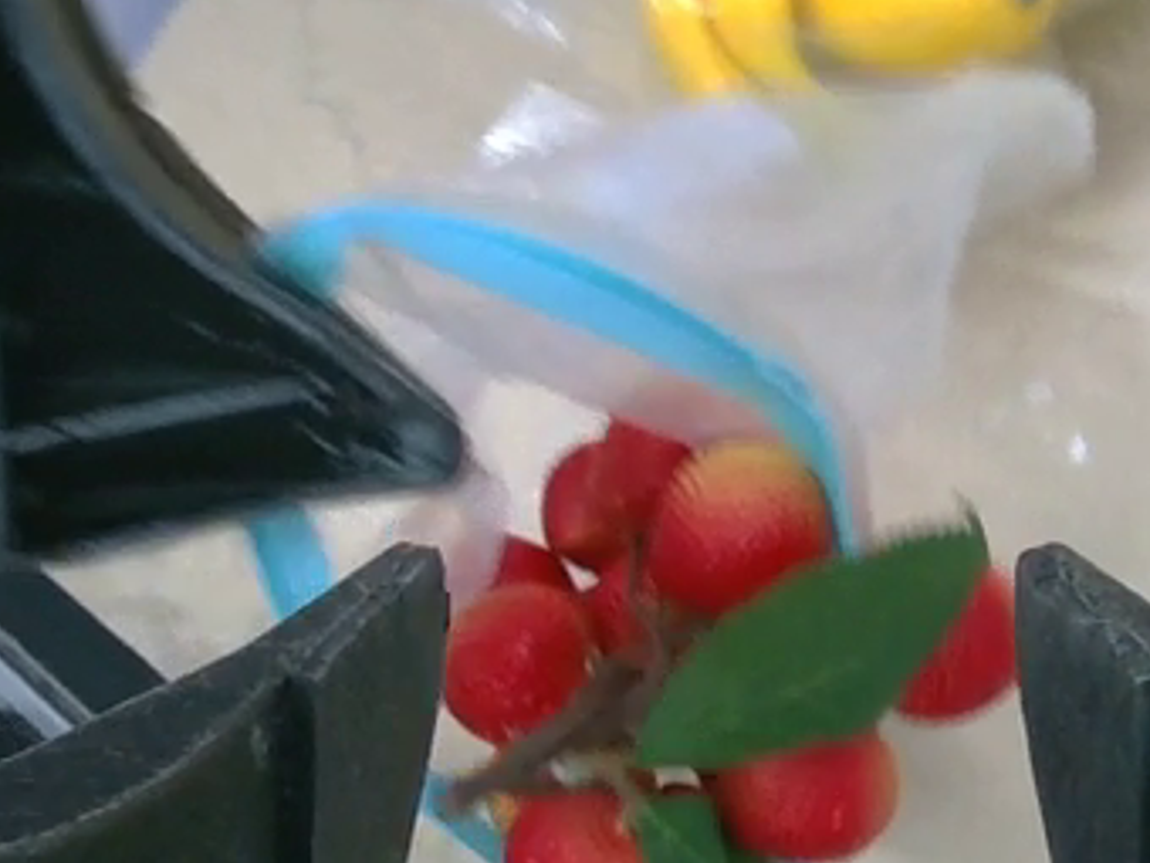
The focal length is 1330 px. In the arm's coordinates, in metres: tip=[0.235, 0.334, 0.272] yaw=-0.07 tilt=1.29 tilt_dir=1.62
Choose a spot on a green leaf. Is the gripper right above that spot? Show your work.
Green leaf: at (803, 668)
Going straight down, the gripper lands at: (1098, 796)
Gap right in the picture ≈ -0.027 m
Gap up in the picture ≈ 0.009 m
Picture right, in the arm's axes = (cos(yaw), sin(yaw)) = (cos(-0.07), sin(-0.07)) = (0.998, -0.070)
Picture up, in the arm's axes = (-sin(yaw), cos(yaw)) = (0.070, 0.998)
Move = gap right × picture right + gap up × picture up = -0.027 × (0.998, -0.070) + 0.009 × (0.070, 0.998) = (-0.026, 0.011) m
Target = tip + move = (0.235, 0.334) + (-0.026, 0.011) = (0.209, 0.345) m
Distance to move = √((-0.026)² + 0.011²) = 0.028 m
Lined up (within 0.02 m)? 0.028 ≥ 0.02, so no
